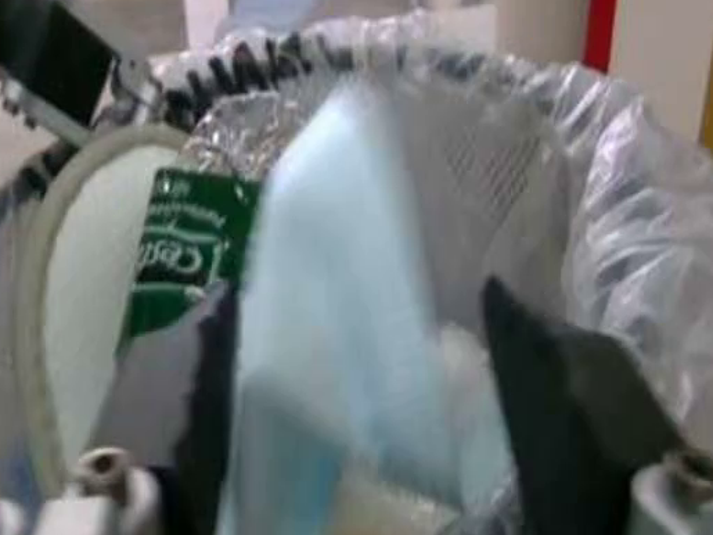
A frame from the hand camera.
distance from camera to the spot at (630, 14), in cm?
101.3 cm
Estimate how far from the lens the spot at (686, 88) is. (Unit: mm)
961 mm
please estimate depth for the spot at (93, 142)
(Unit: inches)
8.5 in
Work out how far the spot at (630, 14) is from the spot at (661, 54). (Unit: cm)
6.4 cm
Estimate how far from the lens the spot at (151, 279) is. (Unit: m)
0.179 m
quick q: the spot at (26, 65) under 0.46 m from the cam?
yes
